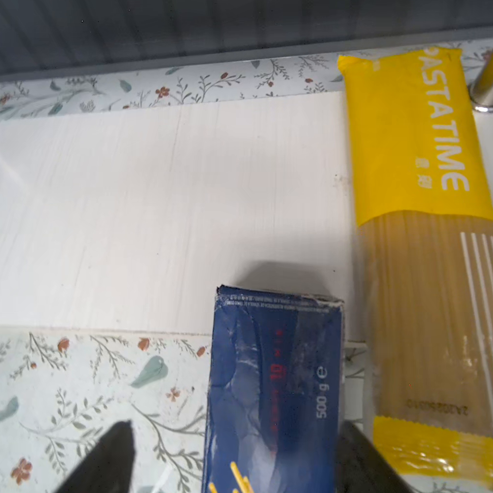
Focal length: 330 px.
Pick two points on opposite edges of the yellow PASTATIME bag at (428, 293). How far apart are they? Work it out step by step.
Physical size ≈ 25.7 cm
Edge pixels: (369, 60), (476, 479)
Size in the image = sqrt((476 - 369)^2 + (479 - 60)^2) = 432 px
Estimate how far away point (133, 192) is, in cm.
27.0
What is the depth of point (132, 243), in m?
0.251
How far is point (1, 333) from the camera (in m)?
0.313
